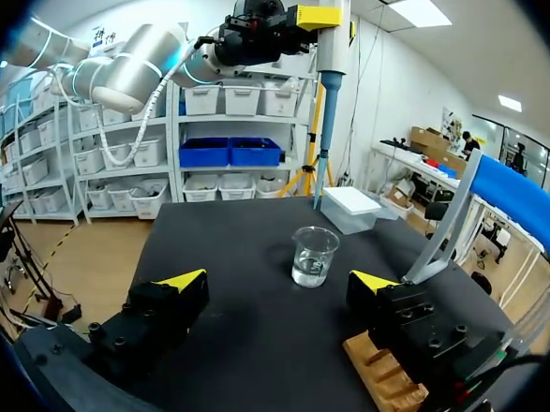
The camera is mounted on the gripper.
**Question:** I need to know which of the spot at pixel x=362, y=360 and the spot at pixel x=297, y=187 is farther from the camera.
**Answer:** spot at pixel x=297, y=187

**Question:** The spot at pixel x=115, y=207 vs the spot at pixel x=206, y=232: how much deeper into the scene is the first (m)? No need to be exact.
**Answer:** 1.1

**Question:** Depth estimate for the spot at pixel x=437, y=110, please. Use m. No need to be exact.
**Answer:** 2.5

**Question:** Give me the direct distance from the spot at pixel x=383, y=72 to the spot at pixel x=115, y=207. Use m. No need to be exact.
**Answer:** 3.7

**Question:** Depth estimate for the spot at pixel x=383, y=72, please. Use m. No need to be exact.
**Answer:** 2.0

